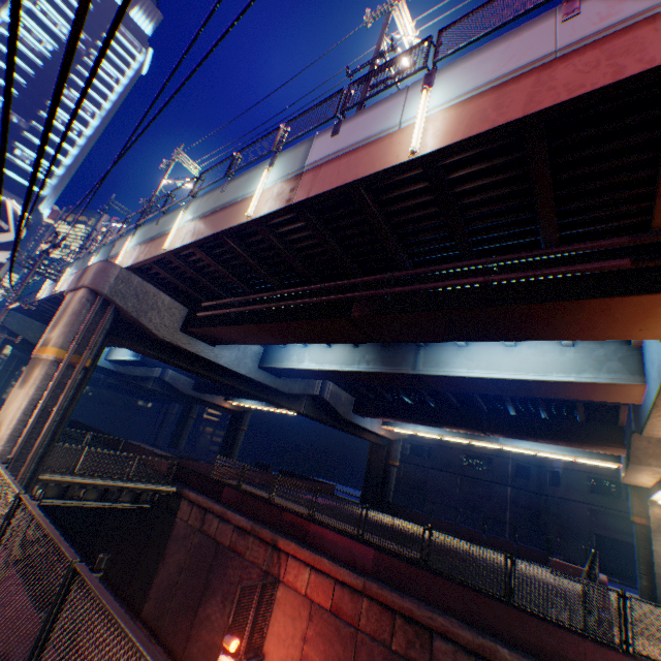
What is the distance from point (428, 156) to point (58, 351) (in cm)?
1529

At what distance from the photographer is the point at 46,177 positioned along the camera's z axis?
4371 mm

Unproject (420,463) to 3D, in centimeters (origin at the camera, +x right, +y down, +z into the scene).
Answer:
(1201, 1763, 4391)

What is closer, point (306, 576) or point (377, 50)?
point (377, 50)

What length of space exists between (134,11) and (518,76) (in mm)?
76248

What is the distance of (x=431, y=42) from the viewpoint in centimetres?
764

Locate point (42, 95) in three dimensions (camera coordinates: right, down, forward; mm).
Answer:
(-38539, -31481, 44281)

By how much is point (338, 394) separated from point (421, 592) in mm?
16981

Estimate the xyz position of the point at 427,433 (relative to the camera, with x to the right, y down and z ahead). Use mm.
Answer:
(8747, 9309, 29938)

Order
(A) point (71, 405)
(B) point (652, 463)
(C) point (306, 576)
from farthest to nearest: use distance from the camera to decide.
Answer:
(B) point (652, 463) → (A) point (71, 405) → (C) point (306, 576)

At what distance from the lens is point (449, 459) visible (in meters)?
42.1

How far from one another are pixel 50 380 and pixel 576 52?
18258 mm

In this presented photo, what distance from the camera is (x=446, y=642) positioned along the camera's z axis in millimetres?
9508

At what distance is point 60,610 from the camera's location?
2.80 meters

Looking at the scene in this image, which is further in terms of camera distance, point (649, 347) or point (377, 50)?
point (377, 50)

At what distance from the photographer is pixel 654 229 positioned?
20.9ft

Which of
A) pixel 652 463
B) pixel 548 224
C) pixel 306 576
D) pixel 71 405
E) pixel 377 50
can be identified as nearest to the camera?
pixel 548 224

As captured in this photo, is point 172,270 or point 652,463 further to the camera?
point 652,463

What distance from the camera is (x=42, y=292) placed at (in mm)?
25078

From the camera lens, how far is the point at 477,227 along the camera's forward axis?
26.2ft

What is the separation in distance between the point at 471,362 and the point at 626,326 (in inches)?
235

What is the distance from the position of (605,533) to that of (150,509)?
39947 millimetres

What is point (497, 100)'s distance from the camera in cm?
580
